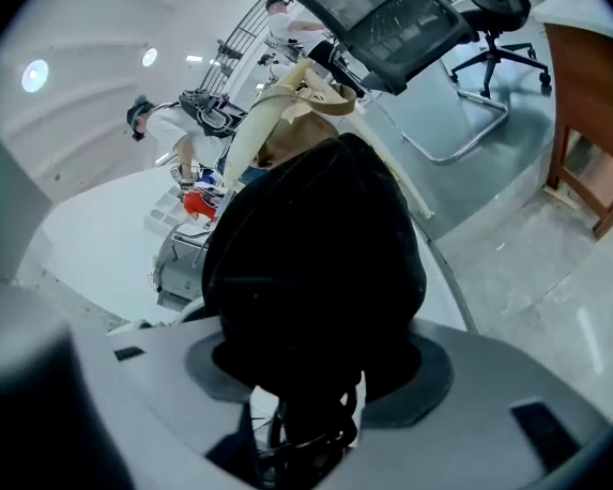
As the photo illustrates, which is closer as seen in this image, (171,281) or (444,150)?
(444,150)

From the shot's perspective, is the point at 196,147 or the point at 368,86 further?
the point at 196,147

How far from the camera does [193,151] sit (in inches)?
28.51

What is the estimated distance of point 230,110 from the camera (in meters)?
0.675

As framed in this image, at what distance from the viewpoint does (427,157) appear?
61.2 centimetres

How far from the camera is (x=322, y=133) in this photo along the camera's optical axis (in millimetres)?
390

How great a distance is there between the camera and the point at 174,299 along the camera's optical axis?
1494 millimetres

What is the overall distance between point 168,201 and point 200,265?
89.52 inches

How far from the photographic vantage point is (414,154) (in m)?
0.684

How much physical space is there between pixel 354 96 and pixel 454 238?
58.6cm

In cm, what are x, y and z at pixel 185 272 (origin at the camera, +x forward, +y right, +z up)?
(131.3, -111.9, -26.9)

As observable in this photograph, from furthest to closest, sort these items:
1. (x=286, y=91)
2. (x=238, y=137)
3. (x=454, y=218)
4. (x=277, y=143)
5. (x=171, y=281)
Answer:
(x=171, y=281)
(x=454, y=218)
(x=277, y=143)
(x=238, y=137)
(x=286, y=91)

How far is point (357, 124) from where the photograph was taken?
0.302 meters

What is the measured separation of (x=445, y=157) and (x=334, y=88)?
2.060ft

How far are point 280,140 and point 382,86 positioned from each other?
49.4cm

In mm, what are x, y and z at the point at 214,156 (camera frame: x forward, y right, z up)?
(771, -530, 489)

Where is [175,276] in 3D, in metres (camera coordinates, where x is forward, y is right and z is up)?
(1.292, -1.223, -0.315)

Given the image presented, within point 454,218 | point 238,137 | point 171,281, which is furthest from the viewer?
point 171,281

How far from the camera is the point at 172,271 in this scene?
1256 mm

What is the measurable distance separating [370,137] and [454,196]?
469 millimetres

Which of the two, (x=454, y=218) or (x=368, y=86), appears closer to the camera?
(x=454, y=218)

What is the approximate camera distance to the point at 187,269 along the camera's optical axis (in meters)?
1.323

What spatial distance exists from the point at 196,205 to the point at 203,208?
132mm
